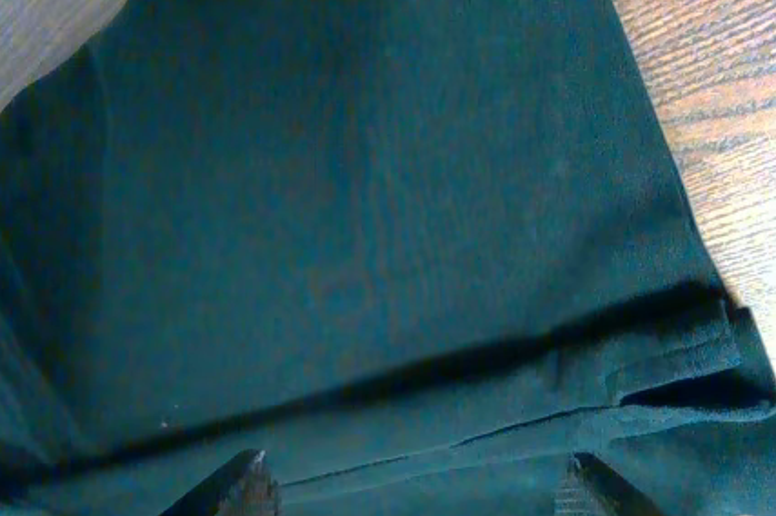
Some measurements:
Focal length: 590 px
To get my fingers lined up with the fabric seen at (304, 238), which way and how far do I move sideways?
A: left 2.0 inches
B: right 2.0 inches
A
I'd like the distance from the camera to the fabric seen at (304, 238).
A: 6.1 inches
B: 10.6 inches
B
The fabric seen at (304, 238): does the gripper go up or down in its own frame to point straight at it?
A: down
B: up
A
